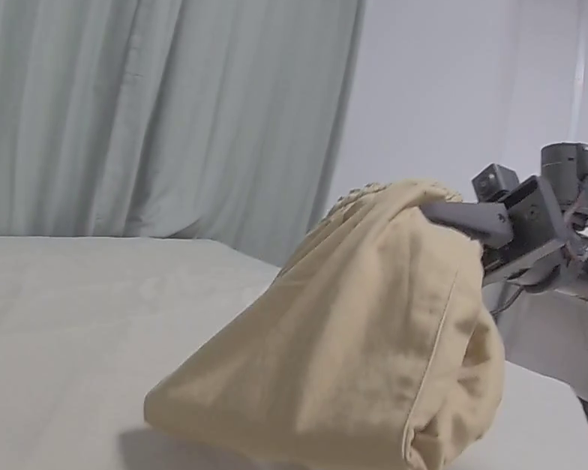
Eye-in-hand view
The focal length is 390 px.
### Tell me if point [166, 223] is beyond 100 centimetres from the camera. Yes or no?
Yes.

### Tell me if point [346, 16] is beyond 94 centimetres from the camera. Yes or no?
Yes.

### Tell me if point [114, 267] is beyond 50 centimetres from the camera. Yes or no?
Yes.

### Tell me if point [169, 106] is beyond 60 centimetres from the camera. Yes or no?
Yes.

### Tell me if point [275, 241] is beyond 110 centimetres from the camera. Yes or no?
Yes.

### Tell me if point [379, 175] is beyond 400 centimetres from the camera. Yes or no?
No.

